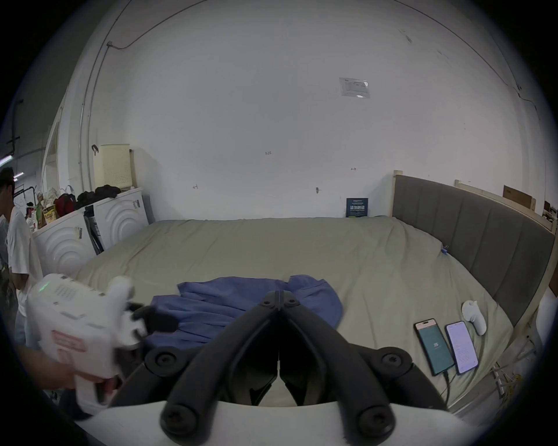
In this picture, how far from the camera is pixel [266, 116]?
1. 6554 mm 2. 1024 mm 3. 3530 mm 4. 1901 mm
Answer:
2. 1024 mm
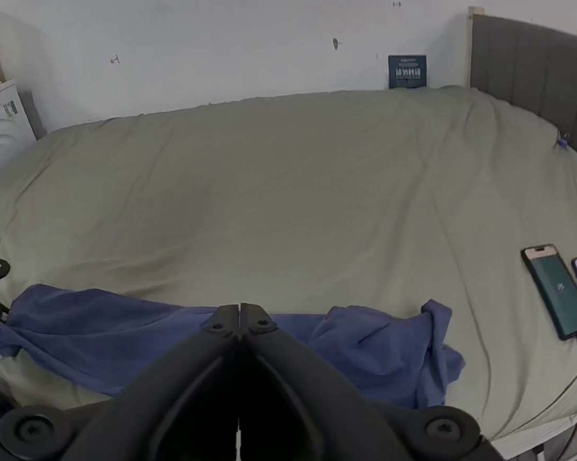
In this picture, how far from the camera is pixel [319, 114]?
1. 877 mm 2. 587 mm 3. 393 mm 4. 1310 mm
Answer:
1. 877 mm
